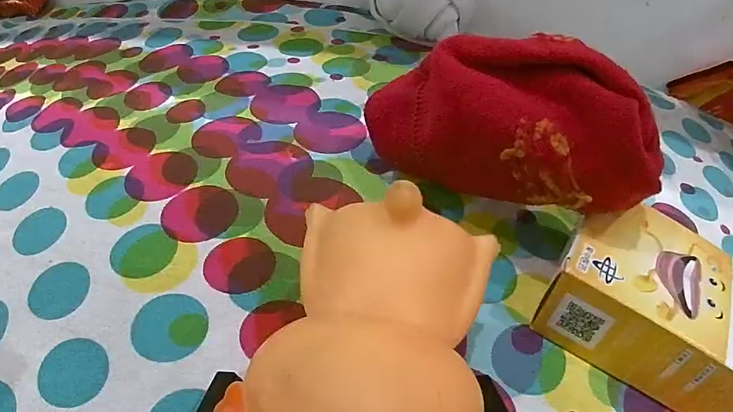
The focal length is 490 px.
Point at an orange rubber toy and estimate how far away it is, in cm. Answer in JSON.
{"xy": [366, 397], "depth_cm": 8.3}
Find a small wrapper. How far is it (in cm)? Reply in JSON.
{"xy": [17, 1], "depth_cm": 29.5}
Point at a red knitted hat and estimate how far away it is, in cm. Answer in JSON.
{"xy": [519, 134], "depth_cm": 12.7}
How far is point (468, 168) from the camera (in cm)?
14.7
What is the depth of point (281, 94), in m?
0.22
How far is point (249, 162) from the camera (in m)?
0.19
